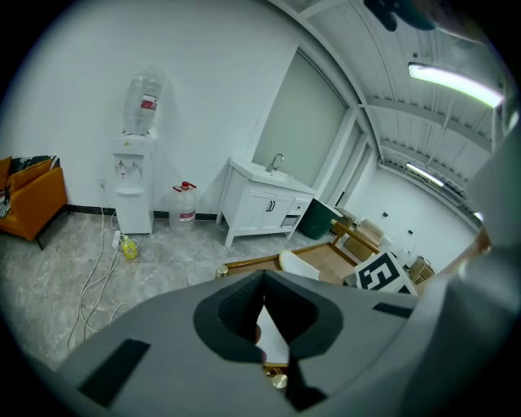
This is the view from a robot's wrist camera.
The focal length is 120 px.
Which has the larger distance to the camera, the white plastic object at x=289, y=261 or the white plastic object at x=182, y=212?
The white plastic object at x=182, y=212.
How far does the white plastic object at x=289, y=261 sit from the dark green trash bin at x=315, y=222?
Approx. 168.2cm.
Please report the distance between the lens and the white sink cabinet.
Approx. 106.4cm.
